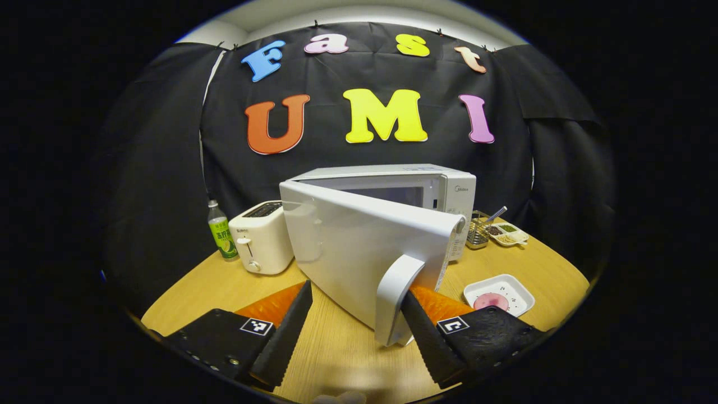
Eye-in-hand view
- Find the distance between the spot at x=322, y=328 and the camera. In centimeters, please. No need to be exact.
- 23 centimeters
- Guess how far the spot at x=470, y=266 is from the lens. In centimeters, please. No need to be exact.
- 36 centimeters
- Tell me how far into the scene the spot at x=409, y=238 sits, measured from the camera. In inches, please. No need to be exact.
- 5 inches
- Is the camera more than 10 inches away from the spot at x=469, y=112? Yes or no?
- yes
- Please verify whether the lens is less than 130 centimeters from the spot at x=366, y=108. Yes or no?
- yes
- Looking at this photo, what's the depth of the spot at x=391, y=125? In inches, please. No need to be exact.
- 26 inches
